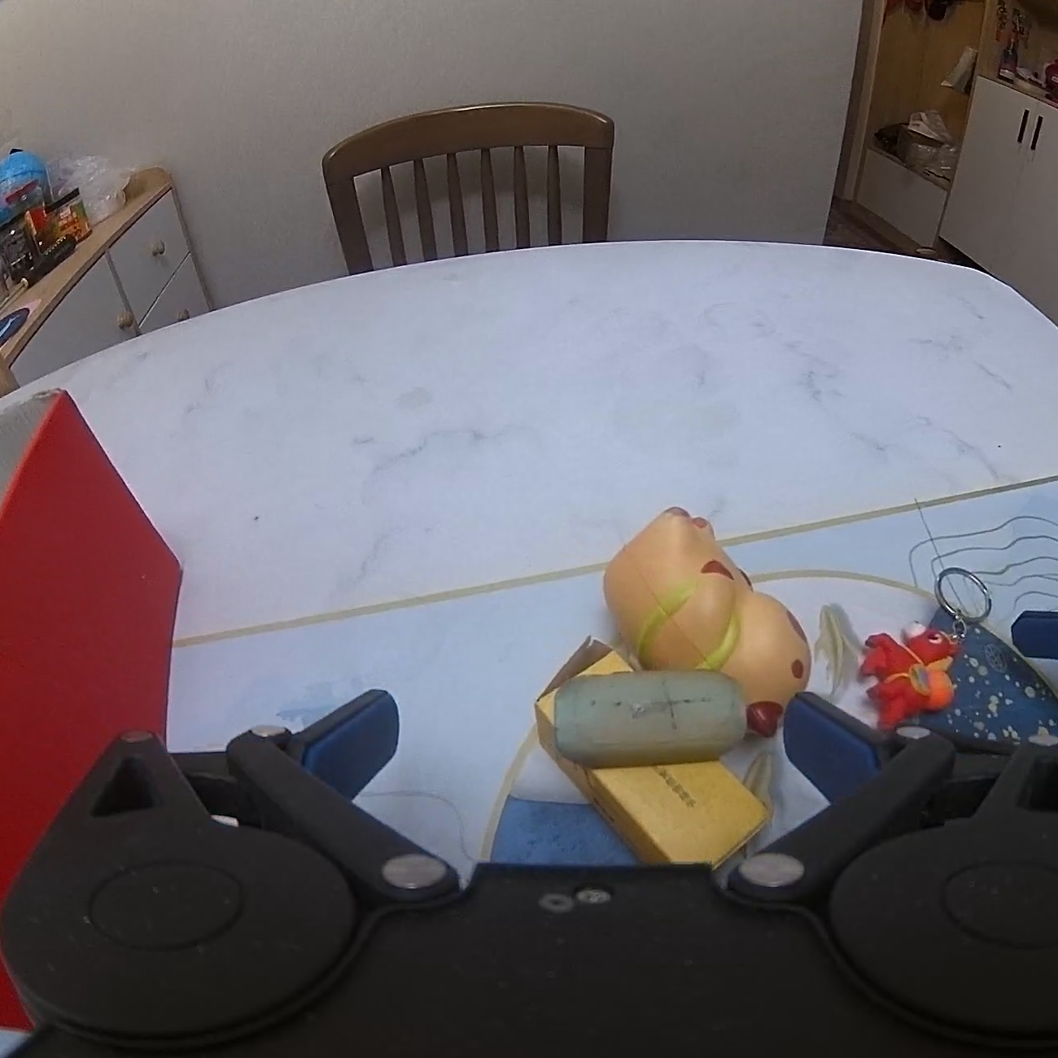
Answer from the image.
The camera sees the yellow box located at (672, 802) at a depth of 15.2 centimetres.
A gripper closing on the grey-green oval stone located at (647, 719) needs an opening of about 2.5 centimetres.
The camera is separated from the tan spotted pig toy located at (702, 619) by 17.4 centimetres.
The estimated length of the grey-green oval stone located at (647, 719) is 5.1 centimetres.
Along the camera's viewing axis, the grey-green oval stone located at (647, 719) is 15.1 centimetres out.
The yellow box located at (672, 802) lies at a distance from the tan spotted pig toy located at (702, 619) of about 5.3 centimetres.
